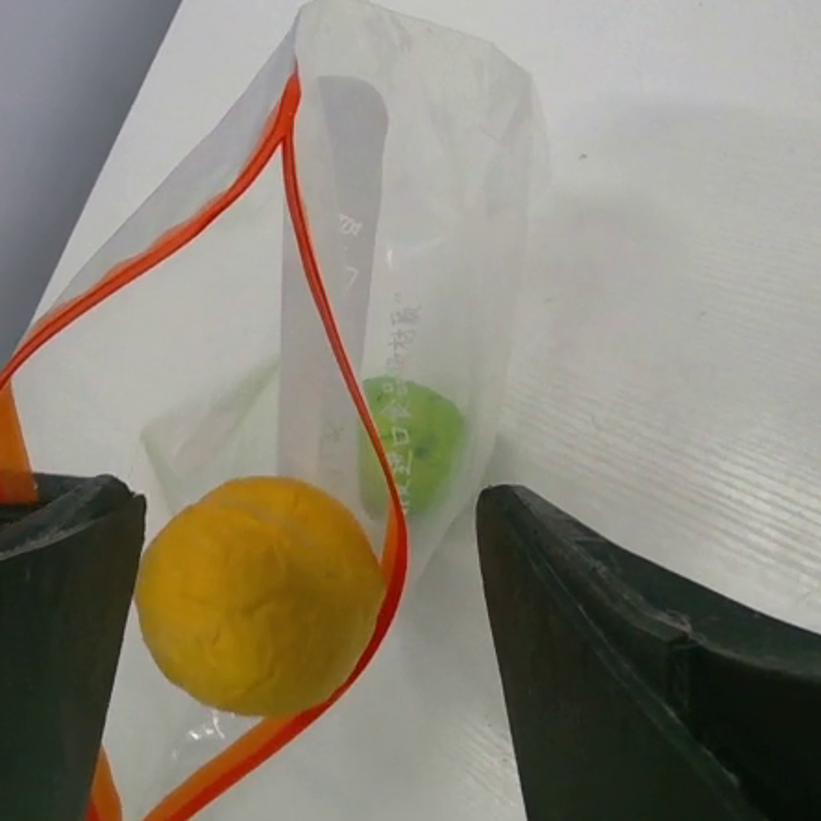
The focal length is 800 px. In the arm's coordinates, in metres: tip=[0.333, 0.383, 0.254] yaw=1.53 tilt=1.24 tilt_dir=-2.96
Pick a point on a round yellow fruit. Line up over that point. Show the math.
Round yellow fruit: at (263, 581)
Where the gripper would land: (611, 582)
Error right in the picture ~ -0.026 m
Error up in the picture ~ -0.014 m
Picture right, in the arm's axes = (cos(yaw), sin(yaw)) = (cos(1.53), sin(1.53)) = (0.041, 0.999)
Picture up, in the arm's axes = (-sin(yaw), cos(yaw)) = (-0.999, 0.041)
Move = error right * picture right + error up * picture up = -0.026 * (0.041, 0.999) + (-0.014) * (-0.999, 0.041) = (0.013, -0.027) m
New position = tip + move = (0.333, 0.383) + (0.013, -0.027) = (0.346, 0.356) m
Distance to move = sqrt(0.013**2 + (-0.027)**2) = 0.030 m
Lined up to begin with (within 0.02 m)? 0.030 >= 0.02, so no
